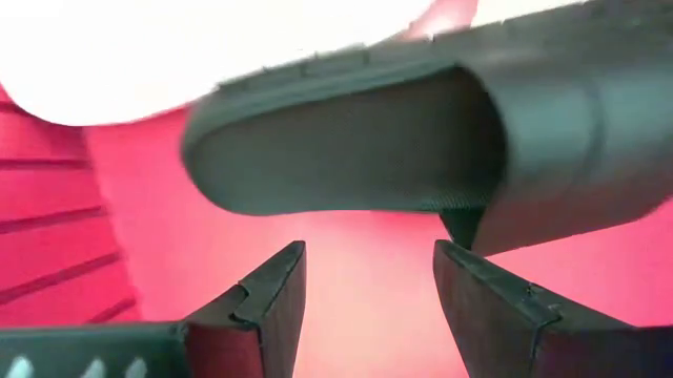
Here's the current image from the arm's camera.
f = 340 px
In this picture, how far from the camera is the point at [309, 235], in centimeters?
18.8 centimeters
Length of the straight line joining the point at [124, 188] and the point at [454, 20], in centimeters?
21.1 centimeters
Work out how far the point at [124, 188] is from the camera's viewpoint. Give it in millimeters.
213 millimeters
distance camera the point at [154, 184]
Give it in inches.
8.2 inches
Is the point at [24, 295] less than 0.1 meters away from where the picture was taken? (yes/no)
No
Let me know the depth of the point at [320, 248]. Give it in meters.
0.188 meters
